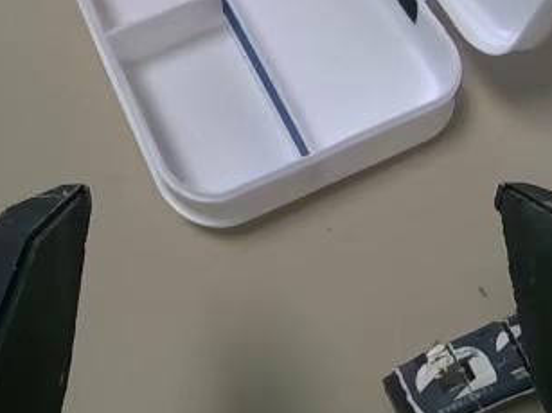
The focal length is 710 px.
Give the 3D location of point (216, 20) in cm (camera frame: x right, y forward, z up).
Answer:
(-1.8, 20.8, 5.5)

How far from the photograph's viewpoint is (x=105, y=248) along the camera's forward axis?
19.1 centimetres

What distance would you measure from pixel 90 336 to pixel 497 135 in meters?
0.119

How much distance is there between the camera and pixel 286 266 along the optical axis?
18.5 centimetres

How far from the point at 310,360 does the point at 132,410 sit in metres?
0.045

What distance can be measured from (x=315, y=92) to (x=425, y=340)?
7.2cm

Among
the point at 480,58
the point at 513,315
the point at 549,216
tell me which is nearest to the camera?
the point at 549,216

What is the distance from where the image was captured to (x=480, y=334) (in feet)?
0.534

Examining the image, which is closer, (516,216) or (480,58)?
(516,216)

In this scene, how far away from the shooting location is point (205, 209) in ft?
0.601

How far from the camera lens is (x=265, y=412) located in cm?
17.1

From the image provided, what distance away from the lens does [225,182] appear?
0.191m

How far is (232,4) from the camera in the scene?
0.200m

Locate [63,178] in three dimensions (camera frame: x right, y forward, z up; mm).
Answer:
(-61, 200, 8)

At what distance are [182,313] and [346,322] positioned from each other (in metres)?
0.041

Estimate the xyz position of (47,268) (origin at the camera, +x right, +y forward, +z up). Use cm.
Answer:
(-3.2, 9.8, -0.9)

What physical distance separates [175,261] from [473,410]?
0.081 m

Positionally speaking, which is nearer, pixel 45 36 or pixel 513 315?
pixel 513 315

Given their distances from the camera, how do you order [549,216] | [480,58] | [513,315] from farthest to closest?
[480,58]
[513,315]
[549,216]

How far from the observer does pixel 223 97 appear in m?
0.200

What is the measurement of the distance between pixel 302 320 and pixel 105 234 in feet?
0.192

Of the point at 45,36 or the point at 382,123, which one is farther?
the point at 45,36

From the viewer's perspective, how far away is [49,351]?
0.099 m
